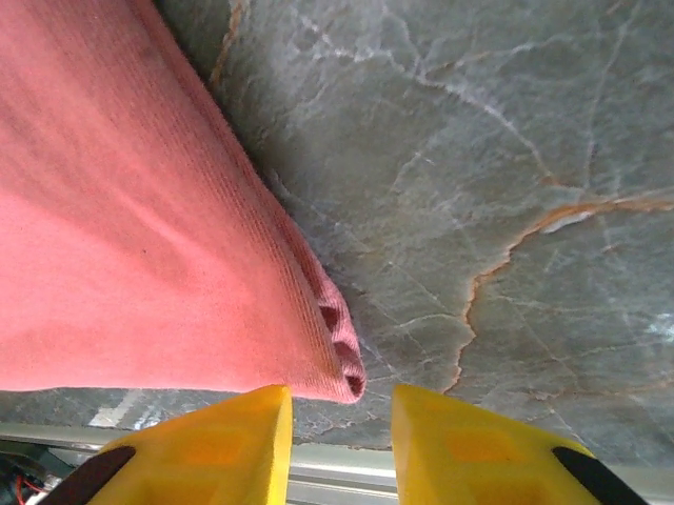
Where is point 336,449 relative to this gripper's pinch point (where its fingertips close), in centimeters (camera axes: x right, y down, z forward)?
(-0.2, 3.9, 5.8)

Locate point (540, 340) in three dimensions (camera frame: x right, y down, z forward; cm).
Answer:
(4.2, 1.9, 8.6)

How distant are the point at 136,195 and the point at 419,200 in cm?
5.8

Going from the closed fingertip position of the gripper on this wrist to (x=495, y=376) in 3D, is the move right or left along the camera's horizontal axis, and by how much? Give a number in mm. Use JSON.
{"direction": "right", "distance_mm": 36}

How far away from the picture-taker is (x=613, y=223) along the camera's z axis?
0.213ft

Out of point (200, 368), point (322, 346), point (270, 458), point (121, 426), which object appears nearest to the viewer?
point (270, 458)

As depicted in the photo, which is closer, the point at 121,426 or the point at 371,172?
the point at 371,172

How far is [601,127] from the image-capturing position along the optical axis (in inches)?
2.23

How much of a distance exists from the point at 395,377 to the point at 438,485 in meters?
0.06

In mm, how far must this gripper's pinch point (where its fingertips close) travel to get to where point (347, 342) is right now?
14

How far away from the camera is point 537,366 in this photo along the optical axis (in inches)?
3.58

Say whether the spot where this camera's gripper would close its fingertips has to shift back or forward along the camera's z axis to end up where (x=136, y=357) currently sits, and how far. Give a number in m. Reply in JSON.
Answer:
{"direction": "forward", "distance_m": 0.038}

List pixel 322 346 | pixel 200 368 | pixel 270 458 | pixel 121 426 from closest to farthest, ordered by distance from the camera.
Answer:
pixel 270 458
pixel 322 346
pixel 200 368
pixel 121 426

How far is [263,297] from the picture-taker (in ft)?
0.31

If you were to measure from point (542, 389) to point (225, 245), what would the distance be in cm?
7.9

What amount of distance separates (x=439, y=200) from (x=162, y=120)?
0.05 meters

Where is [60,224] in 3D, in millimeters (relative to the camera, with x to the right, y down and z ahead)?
(-68, -6, 99)

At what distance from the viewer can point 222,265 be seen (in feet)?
0.30

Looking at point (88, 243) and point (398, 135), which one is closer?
point (398, 135)

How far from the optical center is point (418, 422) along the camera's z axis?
0.07m

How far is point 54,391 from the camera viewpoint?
218 mm

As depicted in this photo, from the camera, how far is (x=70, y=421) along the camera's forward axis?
251mm

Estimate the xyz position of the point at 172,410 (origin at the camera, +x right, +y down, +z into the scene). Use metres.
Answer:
(-0.075, 0.072, 0.181)

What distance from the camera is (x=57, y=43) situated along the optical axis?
0.07 m

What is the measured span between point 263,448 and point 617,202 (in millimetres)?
66

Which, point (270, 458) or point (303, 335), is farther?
point (303, 335)
